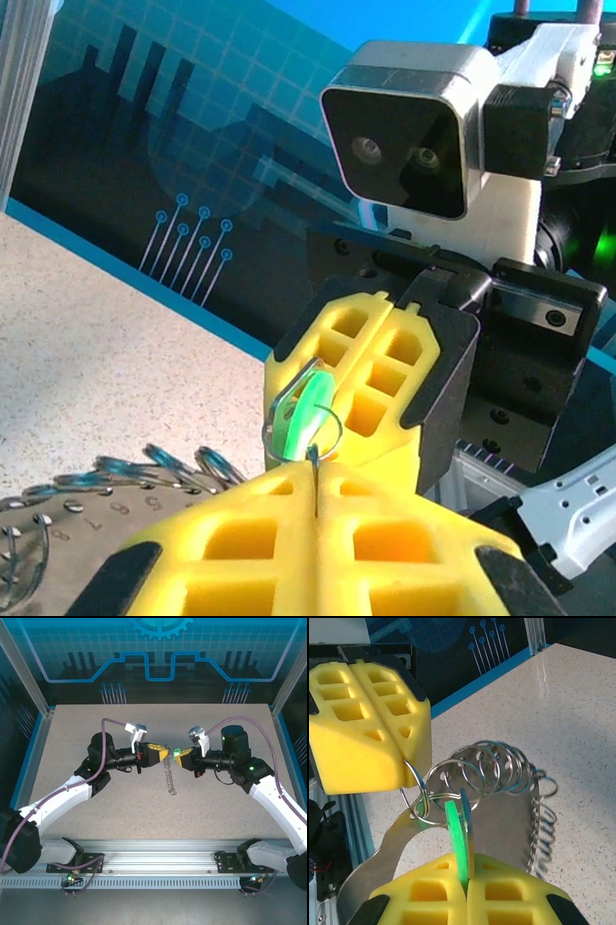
[request] Which lies at the greater depth: the surface at 69,140 or the bright green tag seen at 306,414?
[reply] the surface at 69,140
[request] Is the surface at 179,227 or the surface at 2,445 the nearer one?
[reply] the surface at 2,445
[request] how much further back is the surface at 452,248 compared to the surface at 318,474
[reply] 9.1cm
[request] Let me know the depth of the surface at 152,189.
[reply] 71.8cm
